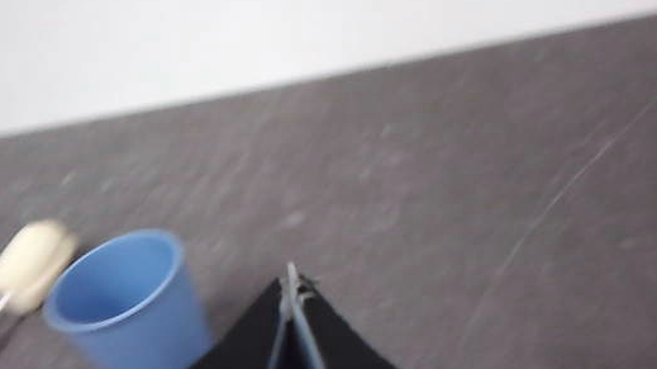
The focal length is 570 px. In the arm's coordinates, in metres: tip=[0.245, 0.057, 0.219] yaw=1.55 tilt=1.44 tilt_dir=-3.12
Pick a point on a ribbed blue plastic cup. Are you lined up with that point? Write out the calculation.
Ribbed blue plastic cup: pixel (122, 335)
Where the gripper would land if lowered vertically: below the image
Gap right in the image ≈ -0.123 m
Gap up in the image ≈ 0.127 m
Image right, in the arm's axes = (cos(yaw), sin(yaw)) = (cos(1.55), sin(1.55)) = (0.021, 1.000)
Image up, in the arm's axes = (-sin(yaw), cos(yaw)) = (-1.000, 0.021)
Move = gap right × image right + gap up × image up = -0.123 × (0.021, 1.000) + 0.127 × (-1.000, 0.021) = (-0.130, -0.120) m
Goal = tip + move = (0.245, 0.057) + (-0.130, -0.120) = (0.115, -0.063) m
Distance to move = √((-0.130)² + (-0.120)²) = 0.177 m
Lined up (within 0.02 m)? 0.177 ≥ 0.02, so no
